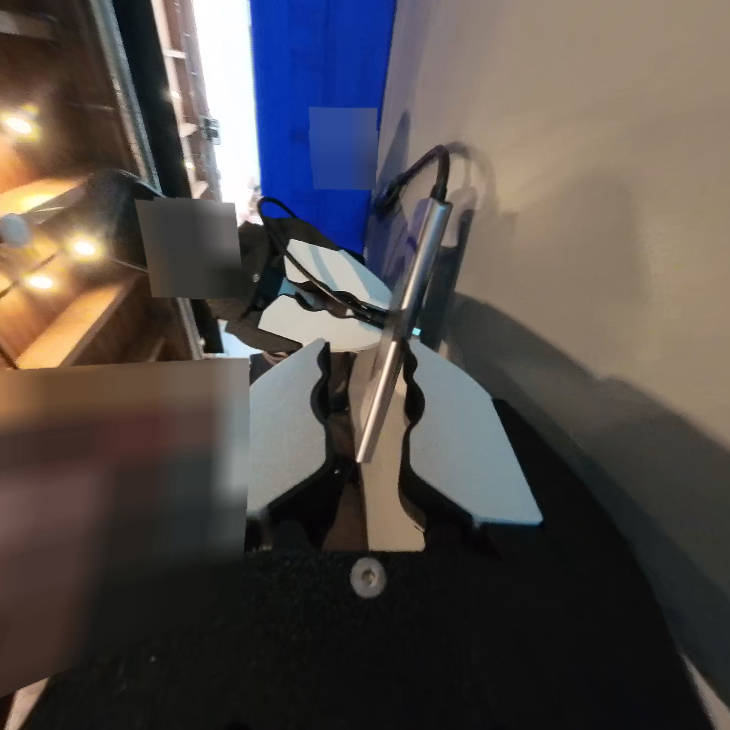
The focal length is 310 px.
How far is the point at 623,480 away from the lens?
2.66 inches

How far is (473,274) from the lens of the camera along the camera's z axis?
12.6cm

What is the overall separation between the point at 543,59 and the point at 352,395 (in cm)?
34.4

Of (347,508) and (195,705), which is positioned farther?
(347,508)

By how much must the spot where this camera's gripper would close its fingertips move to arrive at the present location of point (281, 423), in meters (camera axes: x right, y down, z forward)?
(-0.023, 0.025, -0.060)

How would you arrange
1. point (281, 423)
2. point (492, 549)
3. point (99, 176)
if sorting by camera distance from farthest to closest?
point (99, 176) → point (281, 423) → point (492, 549)

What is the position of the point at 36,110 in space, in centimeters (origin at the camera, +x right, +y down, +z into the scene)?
(-337.0, -260.6, 314.0)

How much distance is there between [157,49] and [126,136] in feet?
3.62

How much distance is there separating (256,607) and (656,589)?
3.01 inches

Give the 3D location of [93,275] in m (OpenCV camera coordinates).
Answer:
(-3.633, -1.204, 4.102)

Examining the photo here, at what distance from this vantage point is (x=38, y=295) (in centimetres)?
327.2

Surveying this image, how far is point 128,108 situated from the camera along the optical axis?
358.9 centimetres

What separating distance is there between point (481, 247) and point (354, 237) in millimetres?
229

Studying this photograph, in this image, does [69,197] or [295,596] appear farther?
[69,197]

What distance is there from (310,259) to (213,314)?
0.09 metres

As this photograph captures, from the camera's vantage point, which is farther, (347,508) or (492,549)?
(347,508)

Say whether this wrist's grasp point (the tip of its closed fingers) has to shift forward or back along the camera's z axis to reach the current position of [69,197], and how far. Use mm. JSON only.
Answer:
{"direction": "forward", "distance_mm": 3013}

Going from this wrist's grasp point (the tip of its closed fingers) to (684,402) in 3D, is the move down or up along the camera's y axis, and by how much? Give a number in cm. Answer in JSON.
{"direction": "down", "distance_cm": 1.6}

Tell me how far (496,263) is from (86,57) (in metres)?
5.59

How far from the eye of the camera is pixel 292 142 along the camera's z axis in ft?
0.85

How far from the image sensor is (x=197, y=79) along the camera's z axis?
499.9 centimetres

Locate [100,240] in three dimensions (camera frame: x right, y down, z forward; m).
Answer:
(-0.131, -0.062, 0.152)

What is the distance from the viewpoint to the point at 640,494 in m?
0.06

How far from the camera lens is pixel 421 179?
181 mm

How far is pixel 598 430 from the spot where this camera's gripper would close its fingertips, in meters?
0.09

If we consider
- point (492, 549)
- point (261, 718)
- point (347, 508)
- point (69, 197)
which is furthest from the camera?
point (69, 197)

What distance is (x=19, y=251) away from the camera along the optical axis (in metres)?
3.04
